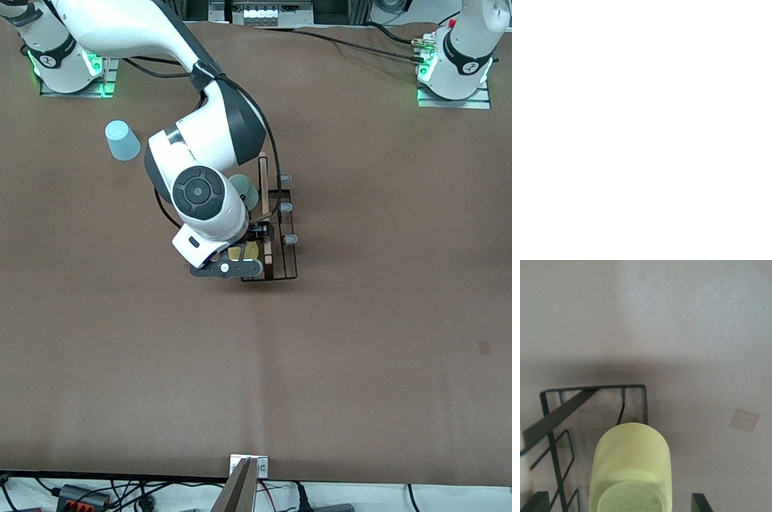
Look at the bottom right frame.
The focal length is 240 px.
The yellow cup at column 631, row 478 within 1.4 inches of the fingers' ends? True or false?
True
